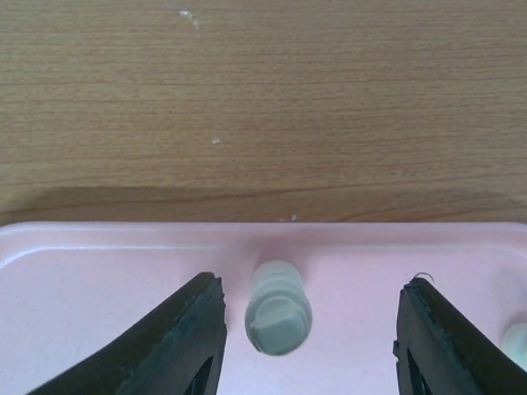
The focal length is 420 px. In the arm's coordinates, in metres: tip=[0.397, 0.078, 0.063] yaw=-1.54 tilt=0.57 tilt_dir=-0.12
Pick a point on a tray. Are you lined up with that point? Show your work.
Tray: pixel (59, 289)
Spot straight below the gripper: (312, 291)
Gap right in the image: about -0.080 m
Gap up in the image: about -0.008 m
Image right, in the arm's axes = (cos(yaw), sin(yaw)) = (cos(-1.54), sin(-1.54)) = (0.031, -1.000)
Image up, in the arm's axes = (-sin(yaw), cos(yaw)) = (1.000, 0.031)
Move = gap right * image right + gap up * image up = -0.080 * (0.031, -1.000) + (-0.008) * (1.000, 0.031) = (-0.010, 0.080) m
Target = tip + move = (0.397, 0.078) + (-0.010, 0.080) = (0.387, 0.158) m
Length of the move = sqrt((-0.010)^2 + 0.080^2) = 0.081 m
Lined up (within 0.02 m)? 0.081 >= 0.02, so no
